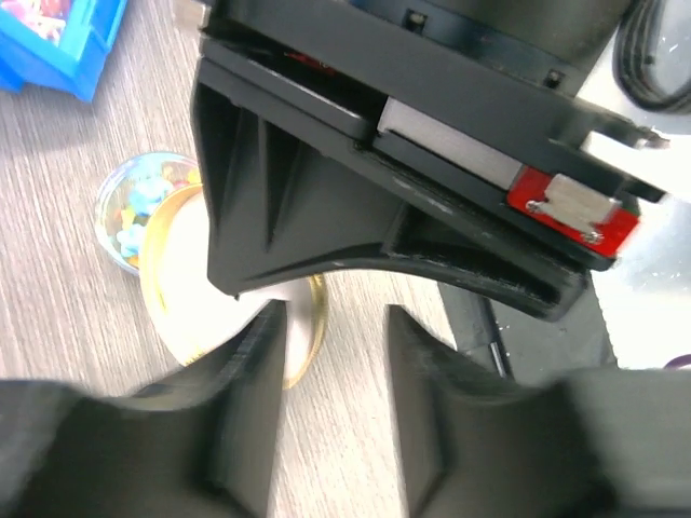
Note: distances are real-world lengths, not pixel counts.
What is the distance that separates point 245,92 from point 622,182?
0.077 metres

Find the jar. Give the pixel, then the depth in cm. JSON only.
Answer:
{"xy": [135, 210], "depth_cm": 28.3}

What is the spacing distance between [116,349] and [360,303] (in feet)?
0.604

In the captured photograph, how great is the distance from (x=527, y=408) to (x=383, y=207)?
68 mm

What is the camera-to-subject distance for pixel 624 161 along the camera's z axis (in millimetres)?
62

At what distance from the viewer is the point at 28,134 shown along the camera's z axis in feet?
1.030

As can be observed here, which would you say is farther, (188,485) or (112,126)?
(112,126)

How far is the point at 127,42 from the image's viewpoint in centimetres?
33.8

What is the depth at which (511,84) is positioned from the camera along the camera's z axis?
0.062 m

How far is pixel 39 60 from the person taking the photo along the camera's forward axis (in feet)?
0.855

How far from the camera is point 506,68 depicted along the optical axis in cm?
7.4

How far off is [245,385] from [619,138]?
0.249ft

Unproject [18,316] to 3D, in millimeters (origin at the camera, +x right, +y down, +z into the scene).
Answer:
(-231, 39, 295)

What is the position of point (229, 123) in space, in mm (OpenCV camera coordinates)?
(-32, -38, 116)

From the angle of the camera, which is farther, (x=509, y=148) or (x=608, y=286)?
(x=608, y=286)

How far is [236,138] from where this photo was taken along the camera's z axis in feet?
0.395

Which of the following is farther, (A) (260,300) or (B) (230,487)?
(A) (260,300)

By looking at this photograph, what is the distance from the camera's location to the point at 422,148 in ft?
0.261
